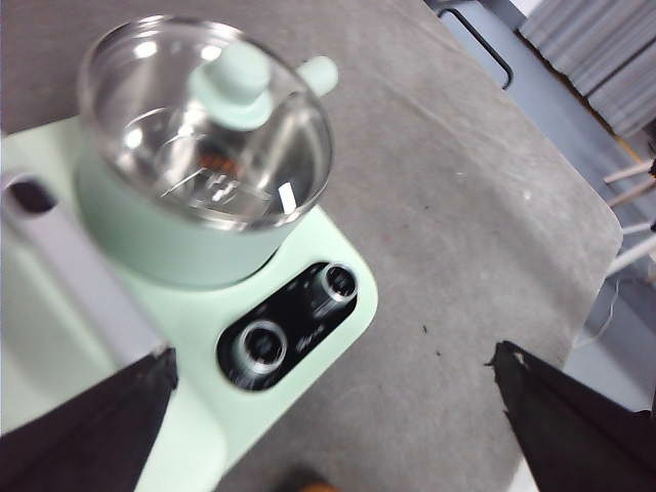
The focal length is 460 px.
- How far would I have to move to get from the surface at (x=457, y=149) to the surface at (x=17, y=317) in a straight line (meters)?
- 0.573 m
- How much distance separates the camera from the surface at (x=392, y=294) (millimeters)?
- 480 mm
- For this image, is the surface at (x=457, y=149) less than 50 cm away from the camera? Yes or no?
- No
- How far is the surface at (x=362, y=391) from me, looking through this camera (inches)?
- 16.2 in
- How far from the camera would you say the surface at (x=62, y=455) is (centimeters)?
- 8.0 cm
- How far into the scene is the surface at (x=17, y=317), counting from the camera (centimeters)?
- 23.8 cm
